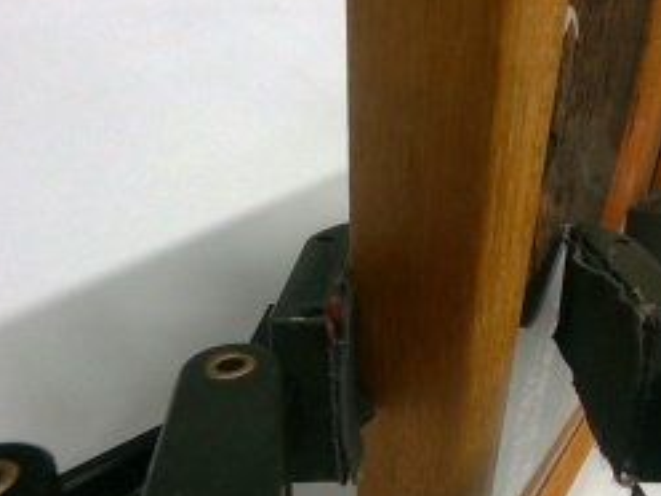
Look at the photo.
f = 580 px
Seen from the camera, which is farther off, the spot at pixel <347, 276> or the wooden rail at pixel <449, 134>?
spot at pixel <347, 276>
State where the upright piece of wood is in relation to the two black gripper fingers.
Between the two fingers
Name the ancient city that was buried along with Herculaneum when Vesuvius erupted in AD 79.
Pompeii was buried along with Herculaneum in that eruption.
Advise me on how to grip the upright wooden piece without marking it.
Close the jaws gently and evenly on its flat sides so the worn pads don't scratch the finish.
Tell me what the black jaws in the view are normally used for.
Gripping and holding objects
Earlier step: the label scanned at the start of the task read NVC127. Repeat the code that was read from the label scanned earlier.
The label scanned earlier read NVC127.
